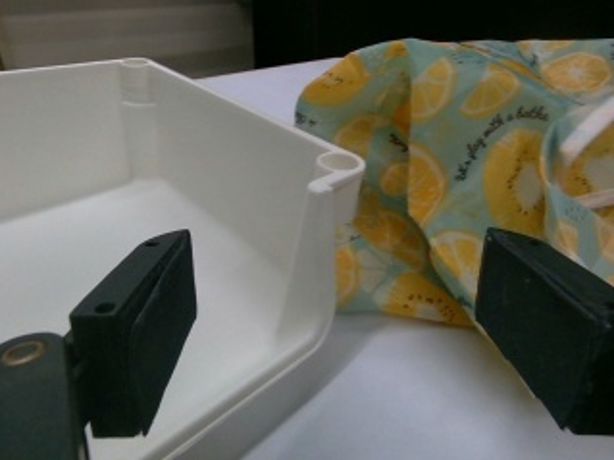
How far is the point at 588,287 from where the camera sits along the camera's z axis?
7.4 centimetres

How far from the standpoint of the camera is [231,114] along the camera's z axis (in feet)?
0.692

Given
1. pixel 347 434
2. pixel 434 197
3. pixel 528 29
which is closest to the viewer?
pixel 347 434

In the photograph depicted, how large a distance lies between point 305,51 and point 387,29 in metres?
0.304

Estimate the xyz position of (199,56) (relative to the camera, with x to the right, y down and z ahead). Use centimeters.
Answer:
(-45.8, -73.6, 174.7)

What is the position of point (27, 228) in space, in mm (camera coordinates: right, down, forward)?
(-166, -1, 242)

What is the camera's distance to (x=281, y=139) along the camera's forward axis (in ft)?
0.628

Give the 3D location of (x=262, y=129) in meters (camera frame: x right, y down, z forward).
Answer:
(-0.021, -0.048, 0.199)

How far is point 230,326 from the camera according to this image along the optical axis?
199 mm

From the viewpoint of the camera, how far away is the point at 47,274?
0.702ft

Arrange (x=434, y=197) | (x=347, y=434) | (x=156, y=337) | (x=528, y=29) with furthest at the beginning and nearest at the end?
(x=528, y=29) → (x=434, y=197) → (x=347, y=434) → (x=156, y=337)

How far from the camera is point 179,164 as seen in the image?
265mm

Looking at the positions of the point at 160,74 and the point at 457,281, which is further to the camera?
the point at 160,74

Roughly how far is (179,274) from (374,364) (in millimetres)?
128

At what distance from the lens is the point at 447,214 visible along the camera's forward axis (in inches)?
8.14

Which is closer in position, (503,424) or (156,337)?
(156,337)

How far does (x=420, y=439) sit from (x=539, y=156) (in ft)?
0.450

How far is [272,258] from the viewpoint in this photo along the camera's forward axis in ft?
0.755

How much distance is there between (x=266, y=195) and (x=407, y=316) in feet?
0.314

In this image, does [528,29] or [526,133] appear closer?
[526,133]

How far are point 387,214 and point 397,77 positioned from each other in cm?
7.5

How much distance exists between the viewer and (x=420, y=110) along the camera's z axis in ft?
0.691

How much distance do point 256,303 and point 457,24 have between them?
1400 millimetres
